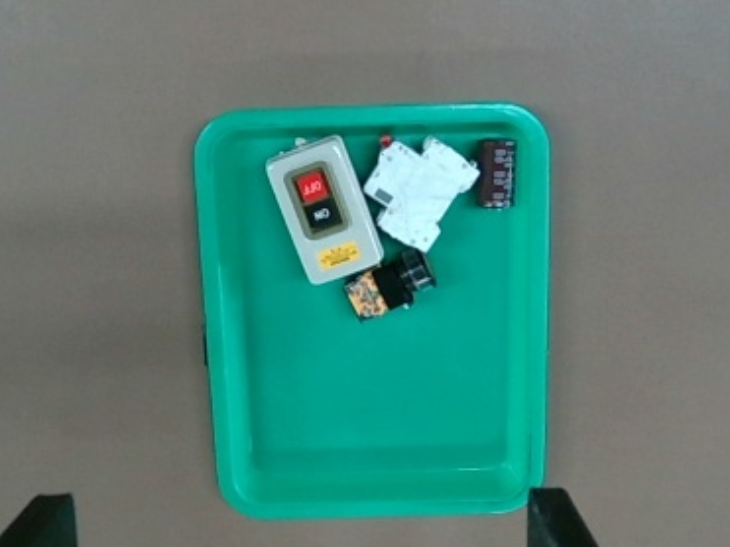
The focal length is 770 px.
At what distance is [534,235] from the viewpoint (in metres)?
0.581

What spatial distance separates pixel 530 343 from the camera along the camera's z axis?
60.9 centimetres

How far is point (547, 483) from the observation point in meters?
0.658

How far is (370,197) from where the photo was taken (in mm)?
565

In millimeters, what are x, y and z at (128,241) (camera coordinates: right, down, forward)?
(-186, -26, 599)

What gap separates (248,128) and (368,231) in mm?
118

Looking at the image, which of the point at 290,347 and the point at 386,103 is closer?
the point at 386,103

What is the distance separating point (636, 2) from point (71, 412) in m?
0.552

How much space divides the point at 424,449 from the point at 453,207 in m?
0.207

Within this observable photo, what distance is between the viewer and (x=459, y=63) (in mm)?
561

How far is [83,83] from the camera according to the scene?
1.852 feet

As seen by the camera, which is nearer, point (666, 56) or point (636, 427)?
point (666, 56)

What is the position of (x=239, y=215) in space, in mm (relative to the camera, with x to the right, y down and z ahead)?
(-98, -45, 589)

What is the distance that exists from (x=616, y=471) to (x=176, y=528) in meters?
0.378

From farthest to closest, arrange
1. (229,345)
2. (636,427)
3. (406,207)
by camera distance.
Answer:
(636,427)
(229,345)
(406,207)

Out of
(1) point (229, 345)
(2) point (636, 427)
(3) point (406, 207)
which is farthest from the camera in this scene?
(2) point (636, 427)

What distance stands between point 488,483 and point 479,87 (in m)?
0.323

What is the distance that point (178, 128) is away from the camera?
1.884 ft

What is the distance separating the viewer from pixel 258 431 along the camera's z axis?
2.111 ft

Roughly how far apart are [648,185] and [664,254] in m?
0.057

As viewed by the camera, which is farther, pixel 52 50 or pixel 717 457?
pixel 717 457

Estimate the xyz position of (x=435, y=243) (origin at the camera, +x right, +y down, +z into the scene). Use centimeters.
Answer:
(5.5, -2.4, 59.7)

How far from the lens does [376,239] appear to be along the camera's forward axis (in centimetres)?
54.9
